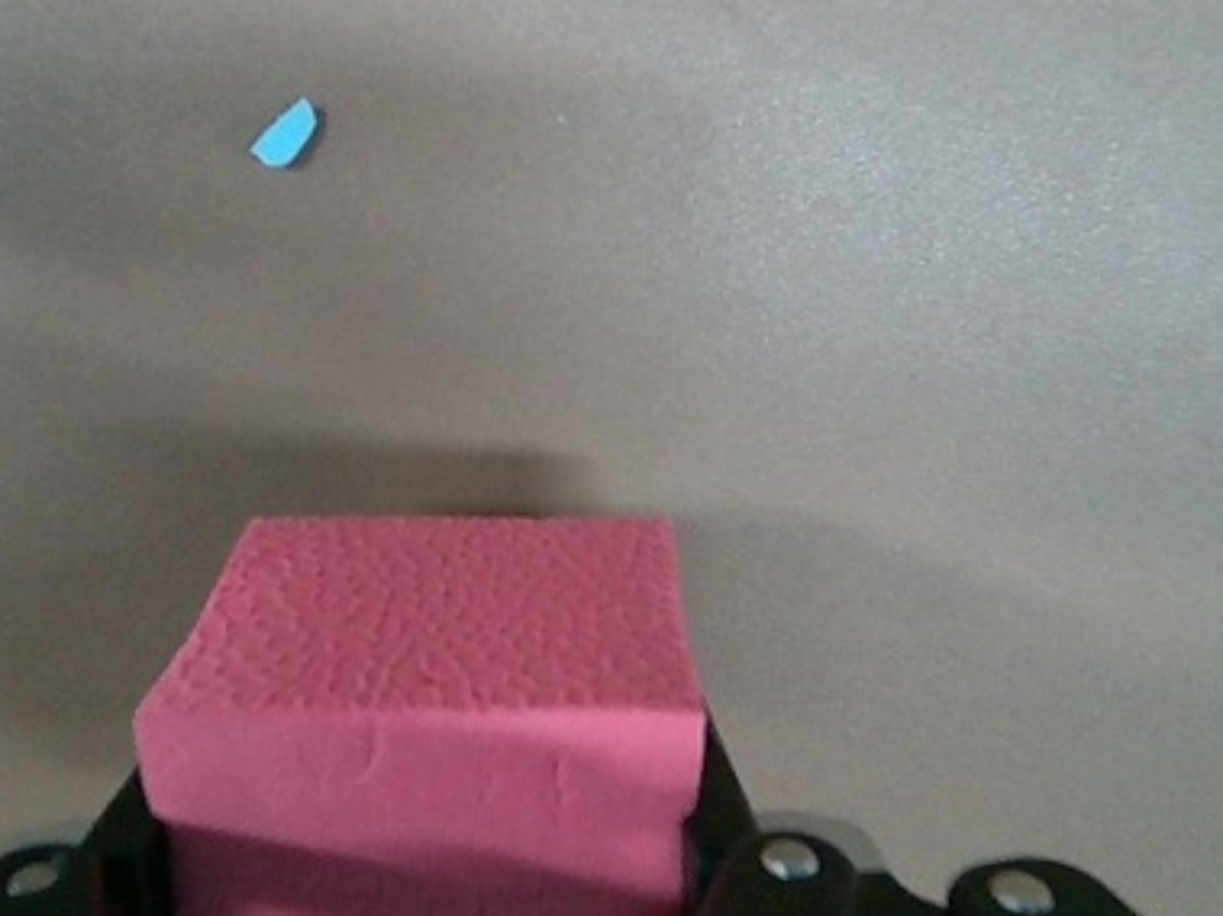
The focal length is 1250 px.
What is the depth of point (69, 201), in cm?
21.0
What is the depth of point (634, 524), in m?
0.171
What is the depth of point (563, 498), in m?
0.215
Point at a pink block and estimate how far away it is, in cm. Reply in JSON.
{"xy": [424, 730], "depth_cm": 12.1}
